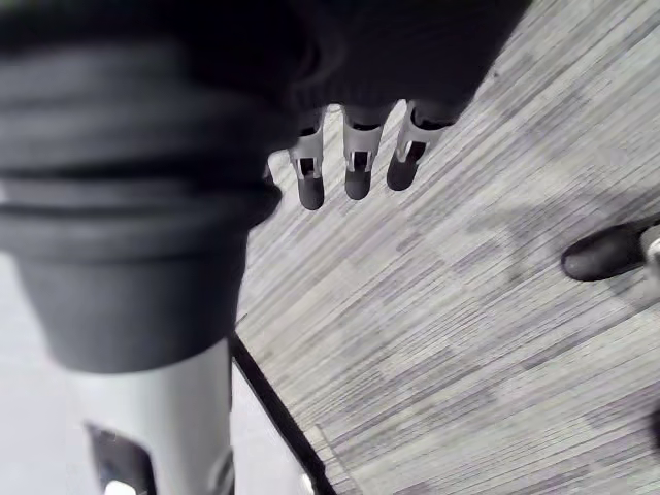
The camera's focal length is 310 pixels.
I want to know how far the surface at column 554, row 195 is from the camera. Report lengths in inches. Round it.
20 inches
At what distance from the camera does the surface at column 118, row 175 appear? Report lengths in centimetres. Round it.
5 centimetres
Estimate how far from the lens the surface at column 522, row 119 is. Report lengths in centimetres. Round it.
51 centimetres
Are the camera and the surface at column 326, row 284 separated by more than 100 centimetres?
nope
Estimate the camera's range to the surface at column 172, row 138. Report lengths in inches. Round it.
2 inches
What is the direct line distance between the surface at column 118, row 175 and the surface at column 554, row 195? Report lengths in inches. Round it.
24 inches
